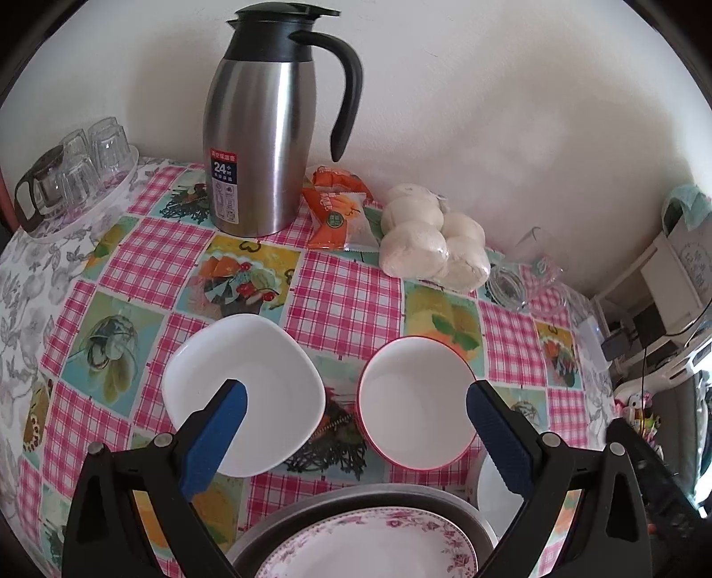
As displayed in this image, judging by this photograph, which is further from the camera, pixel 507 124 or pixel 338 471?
pixel 507 124

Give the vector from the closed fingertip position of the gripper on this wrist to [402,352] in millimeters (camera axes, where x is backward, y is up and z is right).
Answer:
(-99, -5, 41)

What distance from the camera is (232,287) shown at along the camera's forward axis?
10.76 inches

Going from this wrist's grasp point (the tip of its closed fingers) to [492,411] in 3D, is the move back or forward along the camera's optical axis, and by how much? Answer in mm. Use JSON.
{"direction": "back", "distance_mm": 44}

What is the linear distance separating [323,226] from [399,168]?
0.187 metres

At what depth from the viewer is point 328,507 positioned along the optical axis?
5.68 inches

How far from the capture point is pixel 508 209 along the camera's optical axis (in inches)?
16.45

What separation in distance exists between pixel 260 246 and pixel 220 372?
165mm

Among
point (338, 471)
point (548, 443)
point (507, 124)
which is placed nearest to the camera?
point (548, 443)

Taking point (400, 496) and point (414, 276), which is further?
point (414, 276)

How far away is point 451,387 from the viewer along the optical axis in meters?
0.232

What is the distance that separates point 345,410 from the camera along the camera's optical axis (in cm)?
24.3

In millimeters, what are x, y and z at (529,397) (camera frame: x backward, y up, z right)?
(-301, -124, 236)

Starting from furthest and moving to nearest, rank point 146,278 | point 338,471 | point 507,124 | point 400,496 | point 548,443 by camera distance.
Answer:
point 507,124 > point 146,278 > point 338,471 > point 400,496 > point 548,443

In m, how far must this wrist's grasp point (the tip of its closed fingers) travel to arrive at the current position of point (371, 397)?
0.109

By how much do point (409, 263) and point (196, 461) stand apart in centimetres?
29.0

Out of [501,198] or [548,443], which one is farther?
[501,198]

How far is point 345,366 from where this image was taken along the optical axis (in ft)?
0.870

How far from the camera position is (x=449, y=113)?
30.2 cm

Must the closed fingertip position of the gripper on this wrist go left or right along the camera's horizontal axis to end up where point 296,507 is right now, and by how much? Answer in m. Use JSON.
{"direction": "left", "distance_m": 0.037}

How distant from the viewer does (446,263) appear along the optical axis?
311 mm

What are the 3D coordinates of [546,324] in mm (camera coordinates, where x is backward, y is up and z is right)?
(-387, -32, 331)

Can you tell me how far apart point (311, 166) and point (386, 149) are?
11.8 centimetres

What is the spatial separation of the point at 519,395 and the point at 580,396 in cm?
17.4

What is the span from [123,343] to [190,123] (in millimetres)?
369

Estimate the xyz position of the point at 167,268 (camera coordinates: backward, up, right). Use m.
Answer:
(-0.259, 0.043, -0.215)

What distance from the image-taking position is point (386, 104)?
307 mm
